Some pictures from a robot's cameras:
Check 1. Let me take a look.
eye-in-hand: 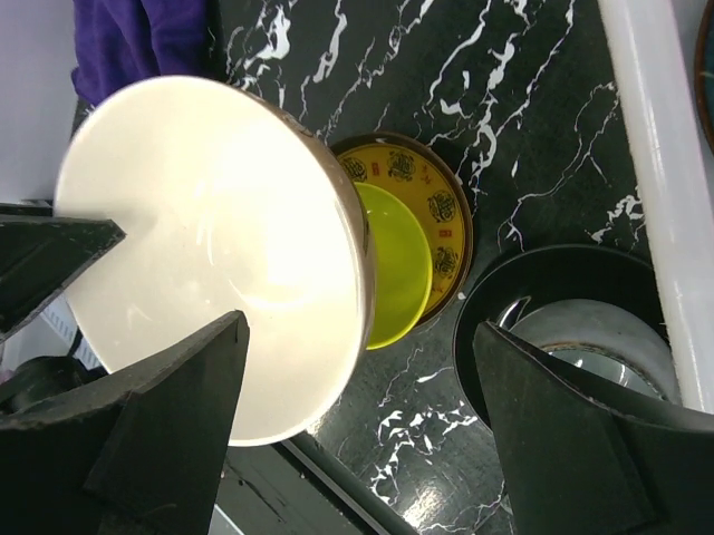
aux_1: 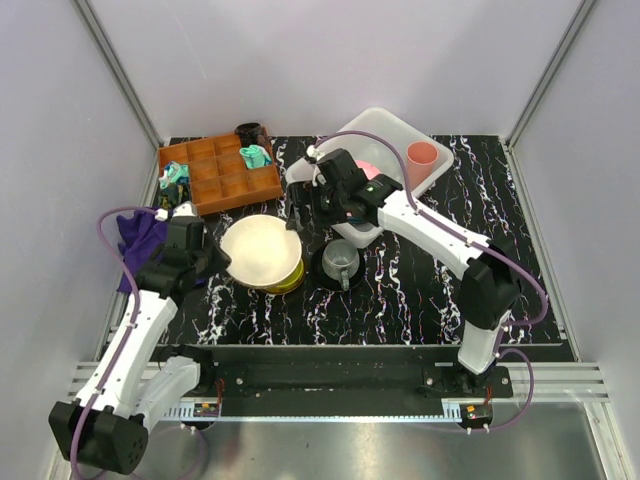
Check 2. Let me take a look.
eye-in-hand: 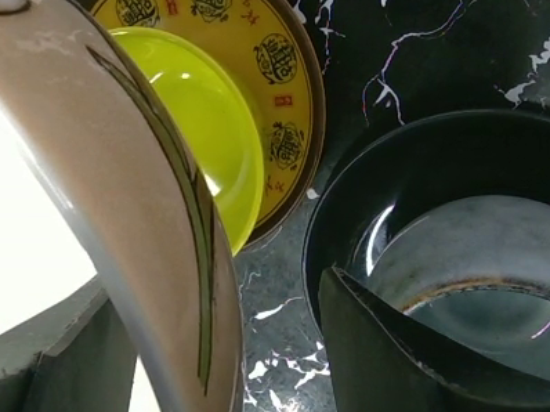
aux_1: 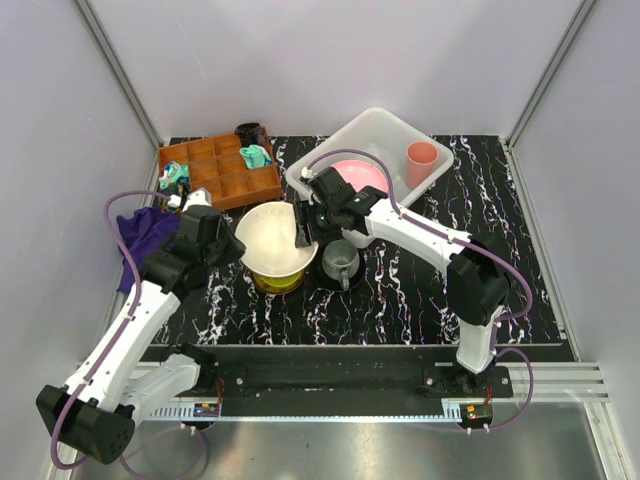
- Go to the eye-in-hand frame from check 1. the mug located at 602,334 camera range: 0.206 meters
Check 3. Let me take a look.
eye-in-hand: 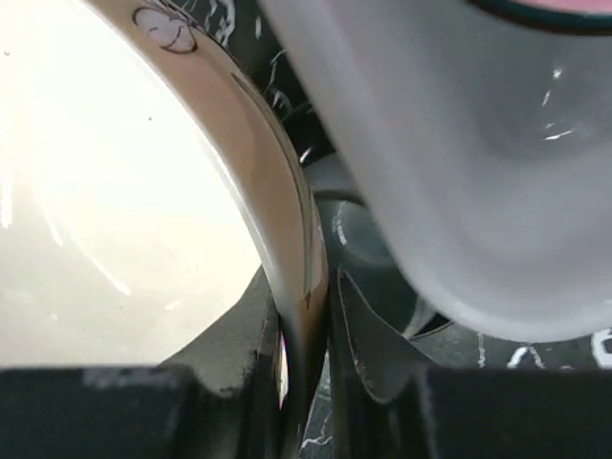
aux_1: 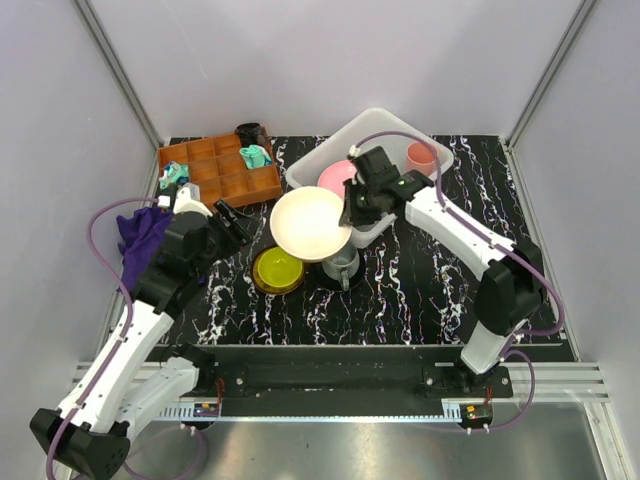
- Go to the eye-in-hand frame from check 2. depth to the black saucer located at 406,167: 0.234 meters
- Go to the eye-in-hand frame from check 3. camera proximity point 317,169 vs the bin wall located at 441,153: the bin wall located at 441,153
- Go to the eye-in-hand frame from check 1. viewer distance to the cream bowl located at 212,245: 0.269 meters
